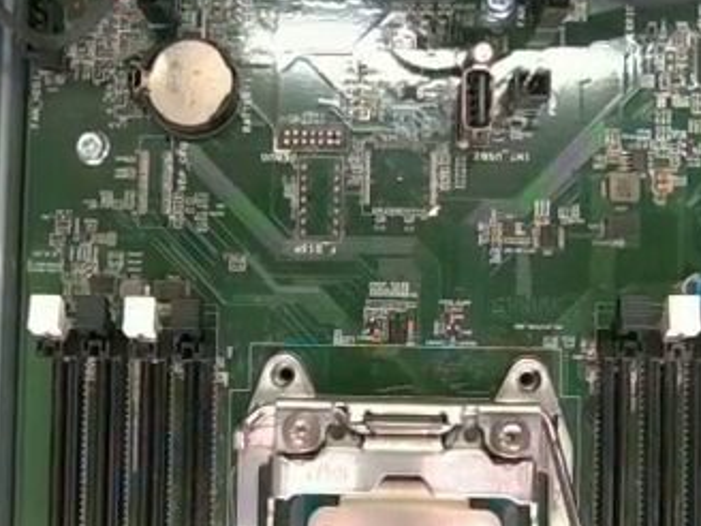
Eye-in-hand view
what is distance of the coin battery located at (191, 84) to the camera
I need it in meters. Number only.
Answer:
0.195
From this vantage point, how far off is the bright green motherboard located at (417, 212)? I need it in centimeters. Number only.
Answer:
19.7
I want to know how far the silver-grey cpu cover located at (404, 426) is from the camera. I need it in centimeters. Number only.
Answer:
18.7
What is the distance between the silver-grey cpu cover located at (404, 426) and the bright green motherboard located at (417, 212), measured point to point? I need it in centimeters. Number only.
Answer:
4.9
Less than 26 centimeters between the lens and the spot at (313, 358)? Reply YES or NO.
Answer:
YES
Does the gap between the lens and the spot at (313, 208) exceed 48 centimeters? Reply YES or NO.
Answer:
NO
